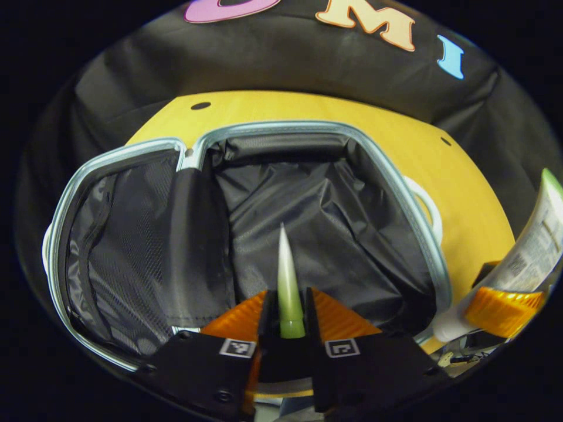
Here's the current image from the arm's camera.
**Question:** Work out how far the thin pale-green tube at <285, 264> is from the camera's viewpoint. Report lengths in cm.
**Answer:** approx. 16.0 cm

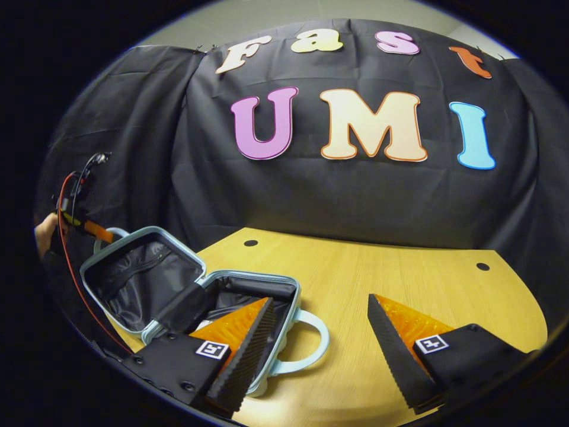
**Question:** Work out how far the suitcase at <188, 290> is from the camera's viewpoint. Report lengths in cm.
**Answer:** approx. 34.7 cm

